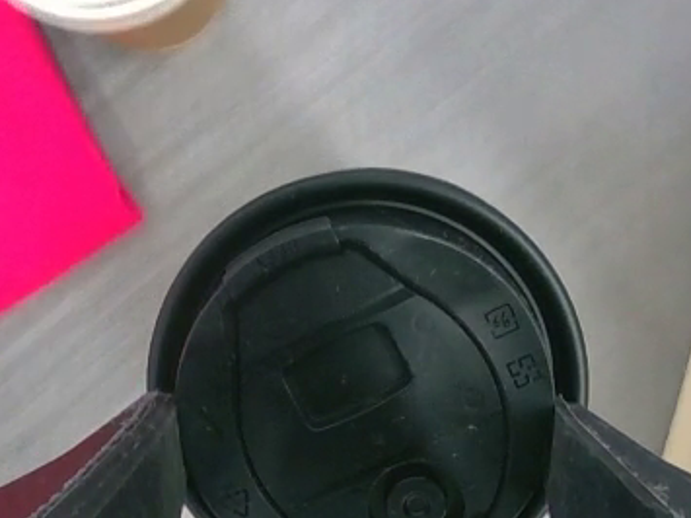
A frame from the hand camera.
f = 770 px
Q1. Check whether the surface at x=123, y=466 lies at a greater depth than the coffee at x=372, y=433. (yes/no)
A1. No.

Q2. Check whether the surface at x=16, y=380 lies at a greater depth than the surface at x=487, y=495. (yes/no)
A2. Yes.

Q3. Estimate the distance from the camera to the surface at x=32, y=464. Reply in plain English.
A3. About 342 mm from the camera.

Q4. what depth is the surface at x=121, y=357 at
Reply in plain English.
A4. That's 343 mm.

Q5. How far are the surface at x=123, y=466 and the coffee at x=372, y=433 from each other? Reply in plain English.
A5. It's about 54 mm.

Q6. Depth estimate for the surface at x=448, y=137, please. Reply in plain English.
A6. It's 346 mm away.

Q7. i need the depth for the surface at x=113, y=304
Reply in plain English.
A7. Close to 344 mm.

